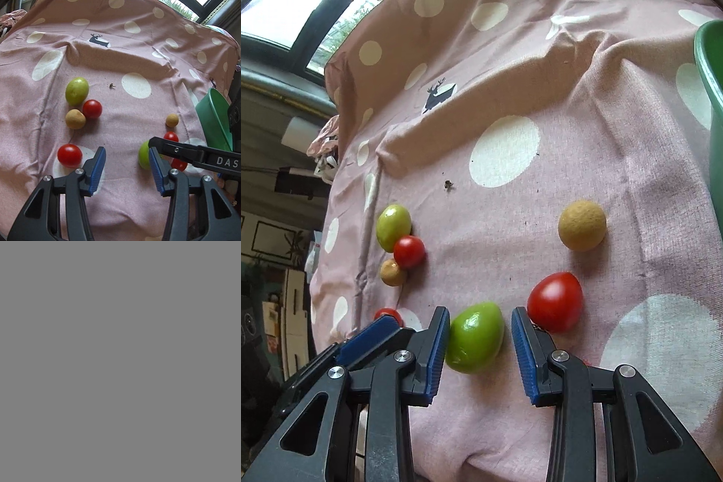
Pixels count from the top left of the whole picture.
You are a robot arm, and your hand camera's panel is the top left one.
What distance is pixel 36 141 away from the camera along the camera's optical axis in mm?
99

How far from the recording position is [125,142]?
0.544 feet

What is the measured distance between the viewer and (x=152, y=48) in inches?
13.10

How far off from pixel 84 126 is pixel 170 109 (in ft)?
0.582

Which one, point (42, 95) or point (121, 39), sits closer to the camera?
point (42, 95)

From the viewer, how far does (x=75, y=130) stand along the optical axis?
149mm

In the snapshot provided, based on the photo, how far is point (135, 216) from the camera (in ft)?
0.294

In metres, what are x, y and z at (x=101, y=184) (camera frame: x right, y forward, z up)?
(-0.026, 0.128, -0.081)

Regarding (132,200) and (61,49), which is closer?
(132,200)

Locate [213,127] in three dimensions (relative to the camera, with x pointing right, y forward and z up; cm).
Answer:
(17.9, 16.4, -1.3)

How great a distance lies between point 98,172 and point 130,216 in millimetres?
66

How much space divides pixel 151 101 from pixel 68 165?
187mm

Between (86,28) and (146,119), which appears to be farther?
(86,28)

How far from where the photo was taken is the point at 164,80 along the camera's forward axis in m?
0.256

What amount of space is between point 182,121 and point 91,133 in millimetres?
177

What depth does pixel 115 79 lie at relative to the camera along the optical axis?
0.710 ft

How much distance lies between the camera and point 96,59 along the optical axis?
0.674 ft
